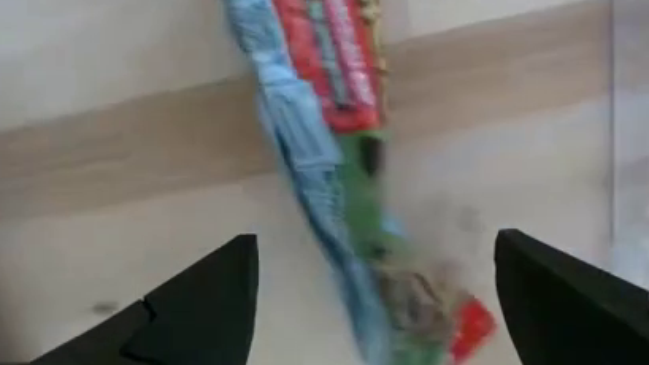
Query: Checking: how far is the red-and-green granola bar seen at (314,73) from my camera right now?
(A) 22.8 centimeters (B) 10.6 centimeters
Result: B
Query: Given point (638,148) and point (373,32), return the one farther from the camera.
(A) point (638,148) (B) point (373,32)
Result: A
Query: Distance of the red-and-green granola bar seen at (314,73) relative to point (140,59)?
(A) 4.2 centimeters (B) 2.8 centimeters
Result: A
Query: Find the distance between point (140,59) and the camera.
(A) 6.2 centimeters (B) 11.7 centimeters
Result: B
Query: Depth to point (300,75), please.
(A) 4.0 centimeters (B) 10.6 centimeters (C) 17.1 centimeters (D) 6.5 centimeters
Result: B
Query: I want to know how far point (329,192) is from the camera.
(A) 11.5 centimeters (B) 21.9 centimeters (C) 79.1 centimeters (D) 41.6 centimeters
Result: A
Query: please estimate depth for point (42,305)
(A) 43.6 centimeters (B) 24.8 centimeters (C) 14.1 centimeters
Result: C
